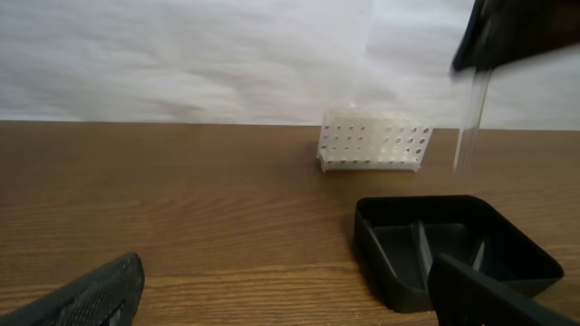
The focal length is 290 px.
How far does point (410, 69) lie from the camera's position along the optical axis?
2.060 feet

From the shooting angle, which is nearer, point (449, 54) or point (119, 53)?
point (119, 53)

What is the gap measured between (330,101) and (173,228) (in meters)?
0.429

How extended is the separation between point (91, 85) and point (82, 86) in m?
0.019

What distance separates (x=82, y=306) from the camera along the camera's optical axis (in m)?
0.069

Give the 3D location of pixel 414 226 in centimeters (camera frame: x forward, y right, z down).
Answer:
(38.1, 17.0, 8.2)

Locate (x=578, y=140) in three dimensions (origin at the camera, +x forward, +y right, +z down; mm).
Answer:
(731, 738, -58)

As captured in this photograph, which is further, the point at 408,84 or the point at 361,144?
the point at 408,84

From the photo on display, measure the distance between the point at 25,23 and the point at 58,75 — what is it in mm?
89

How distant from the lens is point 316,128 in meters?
0.649

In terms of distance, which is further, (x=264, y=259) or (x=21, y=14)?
(x=21, y=14)

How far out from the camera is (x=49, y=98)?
0.562 metres

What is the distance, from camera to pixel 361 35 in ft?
1.894

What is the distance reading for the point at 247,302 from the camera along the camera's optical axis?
27.5 cm

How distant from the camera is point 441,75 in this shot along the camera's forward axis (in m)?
0.644

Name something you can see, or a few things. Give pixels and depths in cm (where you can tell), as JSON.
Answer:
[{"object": "tray", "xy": [390, 271], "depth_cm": 27.5}, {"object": "divider", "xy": [421, 240], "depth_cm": 36.0}, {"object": "clear tube", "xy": [471, 122]}]

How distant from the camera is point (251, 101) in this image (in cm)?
61.6

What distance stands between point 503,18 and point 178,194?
0.396 metres
